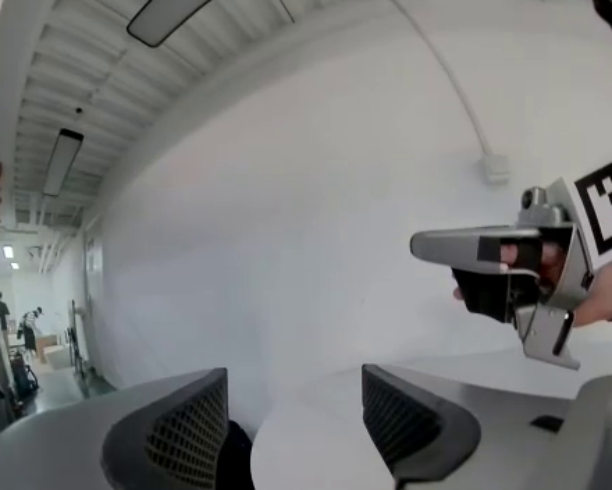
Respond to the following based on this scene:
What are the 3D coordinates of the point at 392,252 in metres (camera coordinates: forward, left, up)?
(0.658, -0.285, -0.022)

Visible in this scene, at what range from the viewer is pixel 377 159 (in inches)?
27.64

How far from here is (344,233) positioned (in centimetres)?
72.7

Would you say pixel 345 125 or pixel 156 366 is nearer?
pixel 345 125

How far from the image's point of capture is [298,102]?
0.85 metres

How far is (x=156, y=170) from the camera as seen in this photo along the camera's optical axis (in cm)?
127.3

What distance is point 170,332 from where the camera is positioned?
3.522ft

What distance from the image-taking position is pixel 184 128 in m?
1.18

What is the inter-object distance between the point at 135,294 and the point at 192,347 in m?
0.76

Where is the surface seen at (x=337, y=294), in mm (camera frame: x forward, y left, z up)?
(716, -111, -173)

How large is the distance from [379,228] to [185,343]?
116.6 cm

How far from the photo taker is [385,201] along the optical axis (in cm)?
68.1

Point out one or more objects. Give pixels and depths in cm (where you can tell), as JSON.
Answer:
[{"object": "white wall", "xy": [317, 231], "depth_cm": 76.6}, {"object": "table", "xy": [317, 473]}]

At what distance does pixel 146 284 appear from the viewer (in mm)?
1212

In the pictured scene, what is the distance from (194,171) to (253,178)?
46.1cm

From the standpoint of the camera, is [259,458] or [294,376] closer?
[259,458]

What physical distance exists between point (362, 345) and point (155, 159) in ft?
5.83

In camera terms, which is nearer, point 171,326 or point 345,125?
point 345,125
